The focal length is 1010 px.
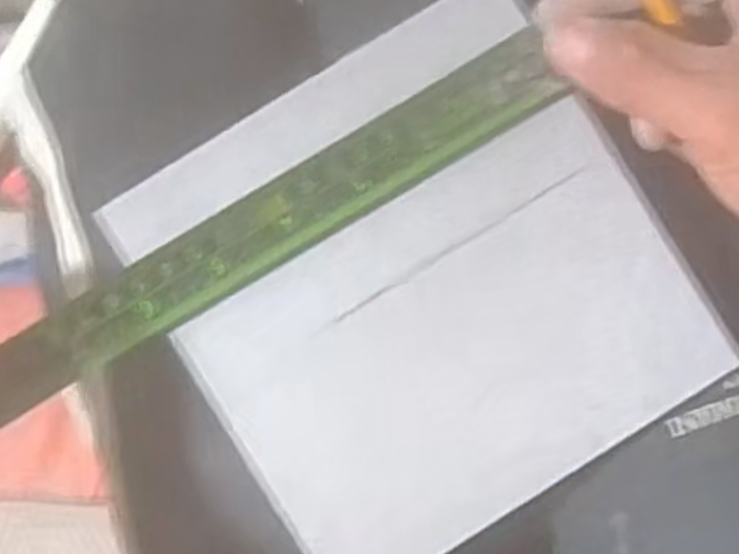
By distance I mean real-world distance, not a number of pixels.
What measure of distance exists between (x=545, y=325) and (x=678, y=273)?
4.5 centimetres

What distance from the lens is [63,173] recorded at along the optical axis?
0.360 metres

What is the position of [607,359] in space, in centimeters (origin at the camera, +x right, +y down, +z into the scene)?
(7.5, 2.6, 32.0)

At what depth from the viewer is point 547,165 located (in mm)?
319

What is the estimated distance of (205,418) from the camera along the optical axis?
1.059 ft

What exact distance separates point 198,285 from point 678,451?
0.542 feet

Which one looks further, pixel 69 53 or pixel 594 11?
pixel 69 53

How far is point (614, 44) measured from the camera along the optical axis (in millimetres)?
289

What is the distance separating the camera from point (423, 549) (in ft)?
1.054

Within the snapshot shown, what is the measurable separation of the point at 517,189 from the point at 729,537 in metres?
0.138

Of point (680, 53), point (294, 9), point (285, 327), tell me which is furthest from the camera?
point (294, 9)

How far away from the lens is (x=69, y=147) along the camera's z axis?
1.168 ft

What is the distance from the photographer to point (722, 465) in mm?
334

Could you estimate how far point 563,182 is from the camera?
0.319 metres

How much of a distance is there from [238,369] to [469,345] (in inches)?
2.86

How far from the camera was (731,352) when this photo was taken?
32.0 centimetres

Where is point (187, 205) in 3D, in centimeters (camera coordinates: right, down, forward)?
(-5.7, -2.2, 31.9)

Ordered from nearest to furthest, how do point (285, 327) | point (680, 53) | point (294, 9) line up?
point (680, 53) < point (285, 327) < point (294, 9)

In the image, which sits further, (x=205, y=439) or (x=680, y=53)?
(x=205, y=439)

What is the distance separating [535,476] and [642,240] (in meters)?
0.082

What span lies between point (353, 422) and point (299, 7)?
143 mm

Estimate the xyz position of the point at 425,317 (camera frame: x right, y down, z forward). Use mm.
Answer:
(18, 13, 320)

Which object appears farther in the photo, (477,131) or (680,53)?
(477,131)
